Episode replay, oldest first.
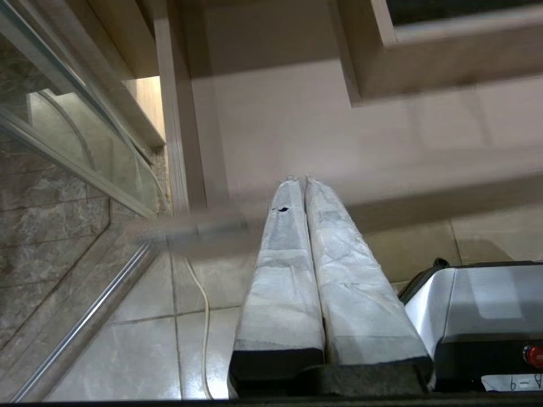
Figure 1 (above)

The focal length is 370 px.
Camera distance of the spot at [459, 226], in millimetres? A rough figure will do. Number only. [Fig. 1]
731

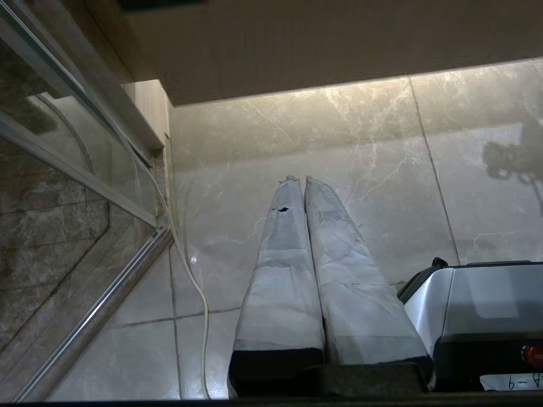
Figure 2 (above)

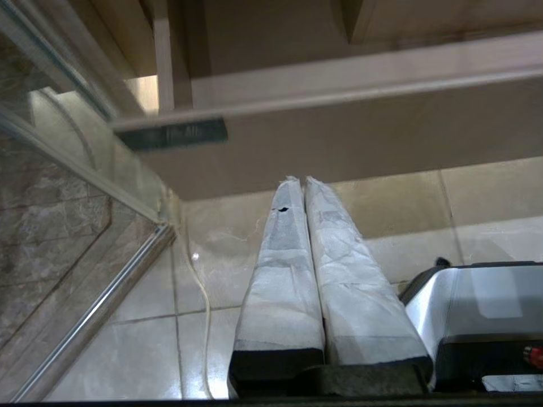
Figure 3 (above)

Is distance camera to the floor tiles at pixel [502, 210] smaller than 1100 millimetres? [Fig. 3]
Yes.

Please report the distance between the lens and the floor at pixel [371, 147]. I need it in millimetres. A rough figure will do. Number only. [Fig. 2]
770

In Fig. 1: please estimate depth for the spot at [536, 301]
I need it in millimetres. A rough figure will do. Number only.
462

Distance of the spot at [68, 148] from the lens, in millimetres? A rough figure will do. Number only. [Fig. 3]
384

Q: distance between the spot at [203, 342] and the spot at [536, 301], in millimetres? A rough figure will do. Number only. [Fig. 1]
516

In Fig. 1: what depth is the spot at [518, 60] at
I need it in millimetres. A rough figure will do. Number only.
482

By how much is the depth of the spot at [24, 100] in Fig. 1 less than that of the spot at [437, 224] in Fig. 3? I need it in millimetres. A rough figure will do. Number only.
401

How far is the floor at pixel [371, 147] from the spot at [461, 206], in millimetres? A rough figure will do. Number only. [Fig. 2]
215

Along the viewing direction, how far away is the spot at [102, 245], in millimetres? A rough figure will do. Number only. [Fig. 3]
669

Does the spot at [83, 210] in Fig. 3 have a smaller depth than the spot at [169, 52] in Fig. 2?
No.

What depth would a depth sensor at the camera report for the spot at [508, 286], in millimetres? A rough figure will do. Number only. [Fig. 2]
469

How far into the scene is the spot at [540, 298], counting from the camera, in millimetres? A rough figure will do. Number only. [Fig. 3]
462

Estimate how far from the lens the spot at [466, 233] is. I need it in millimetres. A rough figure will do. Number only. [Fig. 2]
729

